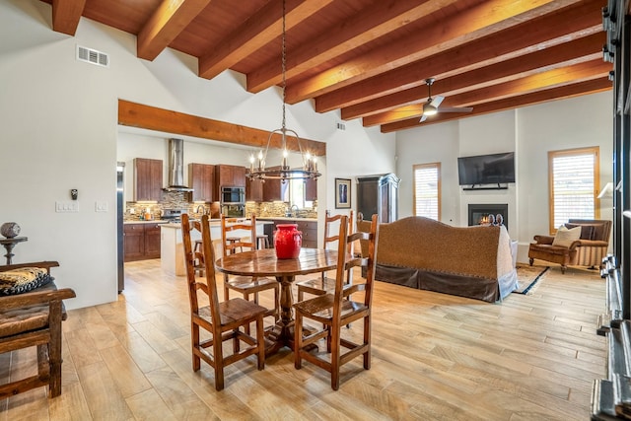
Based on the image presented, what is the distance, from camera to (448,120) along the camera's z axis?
22.6 feet

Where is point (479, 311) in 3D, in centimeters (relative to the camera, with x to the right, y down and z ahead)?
(177, 108, 340)

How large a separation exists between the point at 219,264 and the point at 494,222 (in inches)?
128

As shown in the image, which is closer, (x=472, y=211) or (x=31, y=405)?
(x=31, y=405)

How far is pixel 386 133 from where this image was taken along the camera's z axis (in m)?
8.26

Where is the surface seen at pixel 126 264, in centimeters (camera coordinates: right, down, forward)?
(-382, 110, 638)

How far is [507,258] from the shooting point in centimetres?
397

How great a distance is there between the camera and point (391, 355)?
7.95ft

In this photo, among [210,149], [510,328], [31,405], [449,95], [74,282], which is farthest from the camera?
[210,149]

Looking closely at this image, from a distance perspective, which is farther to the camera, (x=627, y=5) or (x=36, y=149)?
(x=36, y=149)

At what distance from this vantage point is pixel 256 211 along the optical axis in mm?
9570

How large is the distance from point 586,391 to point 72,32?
5489 mm

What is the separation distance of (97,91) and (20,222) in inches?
64.9

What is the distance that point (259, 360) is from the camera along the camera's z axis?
2201 mm

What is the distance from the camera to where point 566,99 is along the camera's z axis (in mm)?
6004

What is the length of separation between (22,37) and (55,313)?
3.06m

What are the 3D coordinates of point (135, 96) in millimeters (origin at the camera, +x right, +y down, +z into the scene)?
(-2276, -1447, 3992)

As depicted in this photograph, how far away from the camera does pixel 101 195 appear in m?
3.75

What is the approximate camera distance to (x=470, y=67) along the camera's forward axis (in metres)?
4.19

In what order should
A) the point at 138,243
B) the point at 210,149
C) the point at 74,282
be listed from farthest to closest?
the point at 210,149 > the point at 138,243 > the point at 74,282

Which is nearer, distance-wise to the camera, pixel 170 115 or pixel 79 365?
pixel 79 365

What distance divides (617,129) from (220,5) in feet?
11.7

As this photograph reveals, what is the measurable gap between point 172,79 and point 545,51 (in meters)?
4.99
